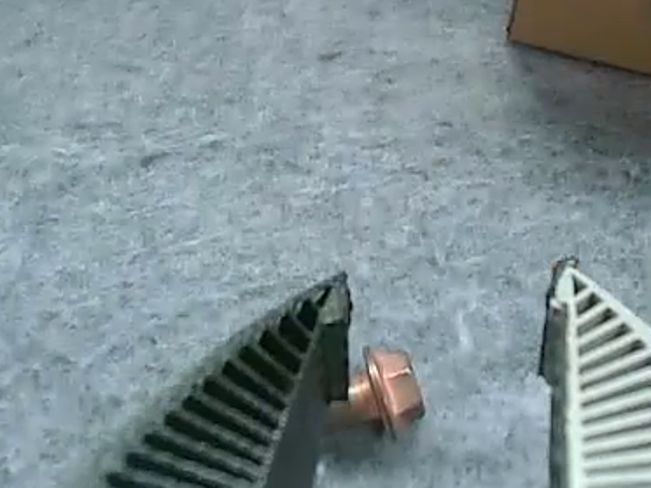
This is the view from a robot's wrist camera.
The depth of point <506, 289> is 19.3 cm.
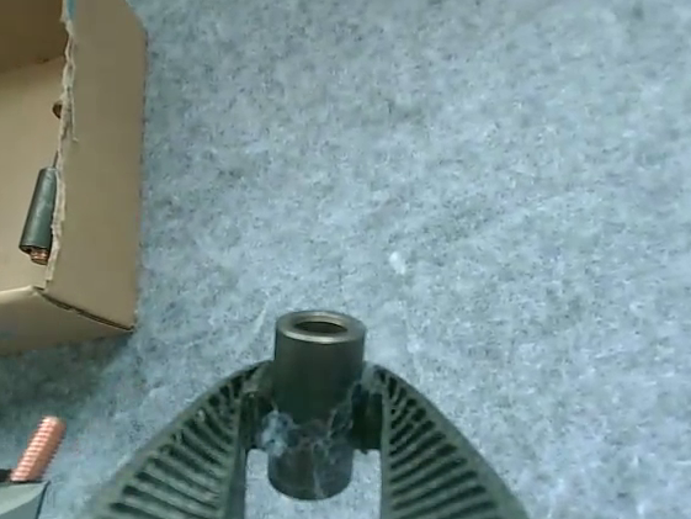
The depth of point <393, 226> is 20.8 cm.
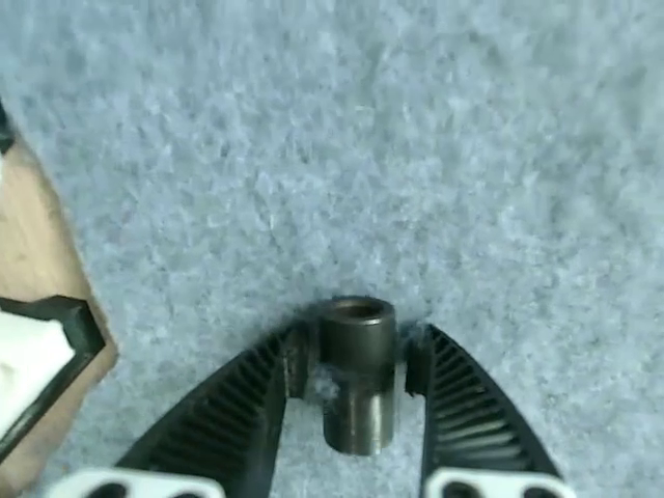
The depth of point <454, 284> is 11.9 cm.
